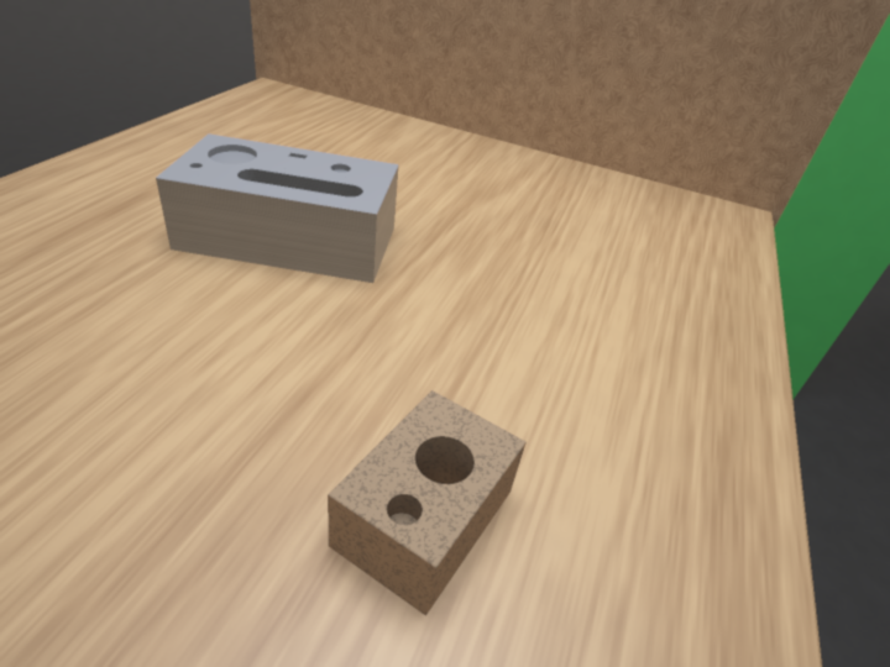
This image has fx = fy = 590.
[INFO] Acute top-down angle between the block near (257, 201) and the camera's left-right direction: 7°
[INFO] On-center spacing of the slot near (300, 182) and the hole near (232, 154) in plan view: 8 centimetres
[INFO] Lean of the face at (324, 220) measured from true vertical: 0°
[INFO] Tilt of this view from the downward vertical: 51°
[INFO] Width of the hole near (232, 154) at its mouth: 4 centimetres
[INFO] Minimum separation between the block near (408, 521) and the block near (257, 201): 18 centimetres
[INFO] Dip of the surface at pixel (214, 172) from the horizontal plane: 0°
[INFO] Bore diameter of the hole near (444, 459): 3 centimetres
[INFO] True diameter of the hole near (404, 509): 2 centimetres
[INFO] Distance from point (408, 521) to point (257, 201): 30 centimetres
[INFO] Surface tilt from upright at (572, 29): 0°
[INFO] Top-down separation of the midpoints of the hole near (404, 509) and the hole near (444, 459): 4 centimetres
